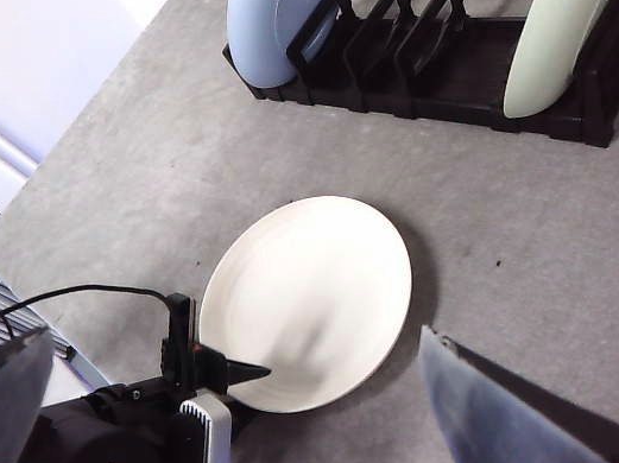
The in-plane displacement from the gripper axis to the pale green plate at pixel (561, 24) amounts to 181 mm right and 75 mm up.
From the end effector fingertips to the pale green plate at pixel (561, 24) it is 294 mm.
